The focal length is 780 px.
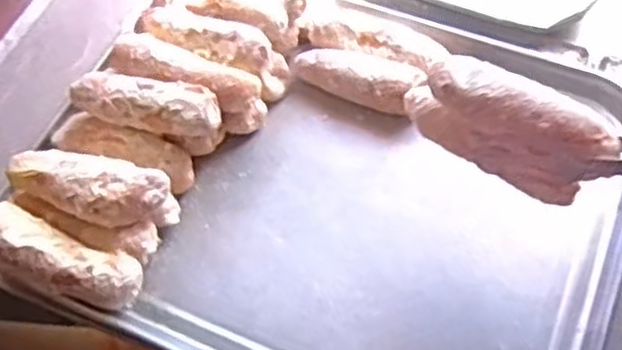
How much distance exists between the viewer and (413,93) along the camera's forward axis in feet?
1.49

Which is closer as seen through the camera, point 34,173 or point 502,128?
point 502,128

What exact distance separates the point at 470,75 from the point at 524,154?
0.05m

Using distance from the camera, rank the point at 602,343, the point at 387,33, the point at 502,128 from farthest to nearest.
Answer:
the point at 387,33 > the point at 602,343 > the point at 502,128

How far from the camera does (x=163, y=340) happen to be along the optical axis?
1.620ft

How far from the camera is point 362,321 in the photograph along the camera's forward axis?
50.2 cm

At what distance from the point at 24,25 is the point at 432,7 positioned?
0.34 meters

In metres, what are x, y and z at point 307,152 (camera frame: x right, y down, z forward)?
(-0.002, -0.017, 0.571)

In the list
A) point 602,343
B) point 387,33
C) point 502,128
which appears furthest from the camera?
point 387,33

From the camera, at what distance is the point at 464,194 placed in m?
0.54

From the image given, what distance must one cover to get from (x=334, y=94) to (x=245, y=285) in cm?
15.9

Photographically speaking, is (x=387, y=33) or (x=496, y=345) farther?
(x=387, y=33)

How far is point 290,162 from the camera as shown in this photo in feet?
1.86

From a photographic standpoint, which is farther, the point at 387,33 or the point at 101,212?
the point at 387,33

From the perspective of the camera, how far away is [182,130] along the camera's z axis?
1.741 ft

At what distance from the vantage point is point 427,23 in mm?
592

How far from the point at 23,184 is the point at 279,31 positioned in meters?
0.20

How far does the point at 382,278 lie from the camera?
20.33 inches

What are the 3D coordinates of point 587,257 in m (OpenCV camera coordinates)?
(0.181, 0.053, 0.506)

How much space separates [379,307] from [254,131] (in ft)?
0.54

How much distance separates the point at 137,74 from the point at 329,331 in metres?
0.22

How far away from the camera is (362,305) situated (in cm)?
50.9

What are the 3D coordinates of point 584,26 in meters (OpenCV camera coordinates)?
(0.604, -0.326, 1.649)
